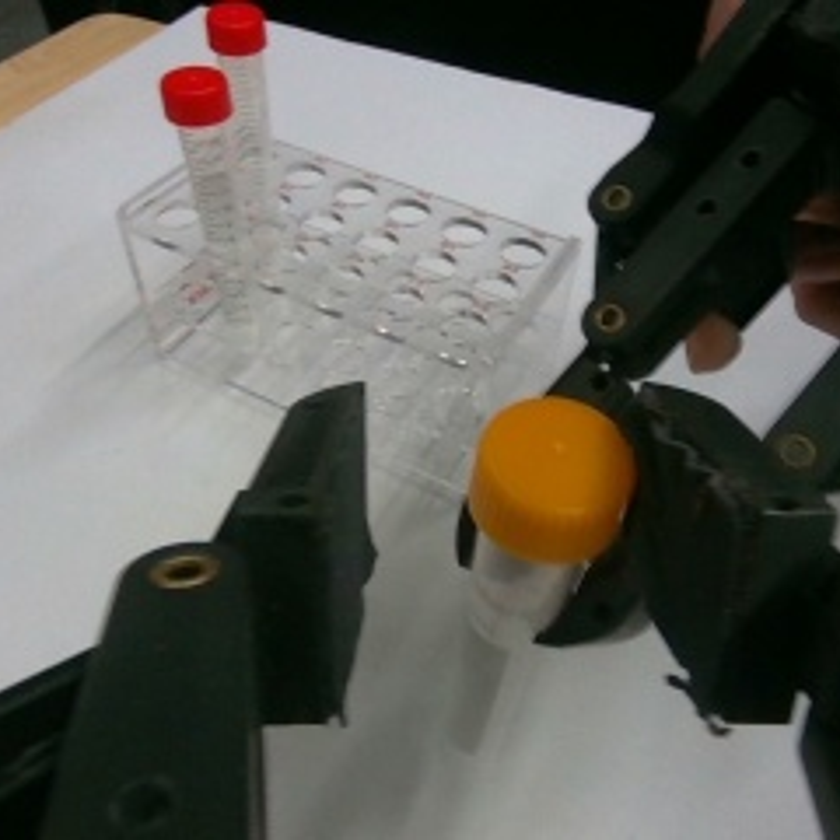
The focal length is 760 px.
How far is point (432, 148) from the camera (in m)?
0.449
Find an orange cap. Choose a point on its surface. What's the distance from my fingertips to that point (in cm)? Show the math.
Where the fingertips would meet: pixel (495, 471), depth ≈ 11.4 cm
Orange cap: pixel (558, 463), depth ≈ 9.9 cm
Forward = object depth - fingertip depth = 9.9 - 11.4 = -1.5 cm
Right of the fingertips ≈ 0.7 cm
Down from the fingertips ≈ -0.2 cm
Total distance = √(forward² + right² + down²) = √((-1.5)² + 0.7² + (-0.2)²) = 1.7 cm
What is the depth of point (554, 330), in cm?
35.2
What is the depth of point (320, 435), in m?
0.088
